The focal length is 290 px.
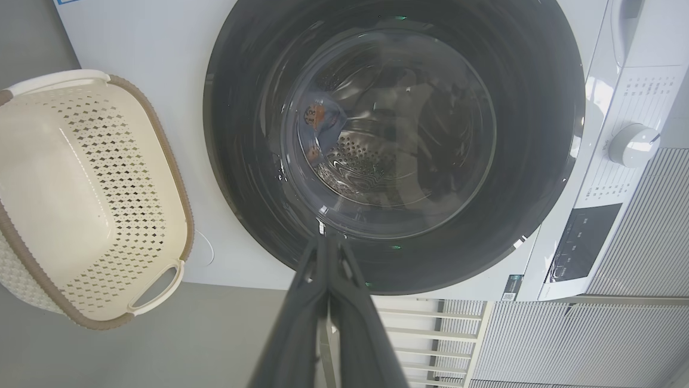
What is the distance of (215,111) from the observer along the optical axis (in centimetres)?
36.6

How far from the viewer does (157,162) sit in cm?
42.9

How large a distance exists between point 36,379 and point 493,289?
675 millimetres

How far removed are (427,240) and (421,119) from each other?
0.175 m

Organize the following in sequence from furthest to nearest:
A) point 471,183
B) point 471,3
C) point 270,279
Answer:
point 270,279 > point 471,183 > point 471,3

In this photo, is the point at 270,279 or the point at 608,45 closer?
the point at 608,45

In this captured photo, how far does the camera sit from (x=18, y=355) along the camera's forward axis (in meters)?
0.324

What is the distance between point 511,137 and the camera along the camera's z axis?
345 mm

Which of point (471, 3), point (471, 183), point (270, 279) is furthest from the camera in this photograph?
point (270, 279)

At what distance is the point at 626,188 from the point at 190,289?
2.681 ft

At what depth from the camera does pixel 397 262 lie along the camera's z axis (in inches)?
17.24

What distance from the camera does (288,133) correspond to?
0.407 meters

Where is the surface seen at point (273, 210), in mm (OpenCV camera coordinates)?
(-103, 24, 422)

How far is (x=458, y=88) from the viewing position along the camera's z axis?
1.192 ft

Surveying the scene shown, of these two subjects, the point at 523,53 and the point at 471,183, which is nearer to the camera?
the point at 523,53

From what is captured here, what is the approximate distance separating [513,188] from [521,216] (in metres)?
0.039

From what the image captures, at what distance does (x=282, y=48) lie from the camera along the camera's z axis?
33.7 centimetres

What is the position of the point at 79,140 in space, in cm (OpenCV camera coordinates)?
(-38.8, -7.8, 40.0)

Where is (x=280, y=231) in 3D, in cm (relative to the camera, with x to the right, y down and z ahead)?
(-9.5, 5.6, 43.2)

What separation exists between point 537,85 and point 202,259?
591 mm

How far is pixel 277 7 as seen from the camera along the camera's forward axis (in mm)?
310

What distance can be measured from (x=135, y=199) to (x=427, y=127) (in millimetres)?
467
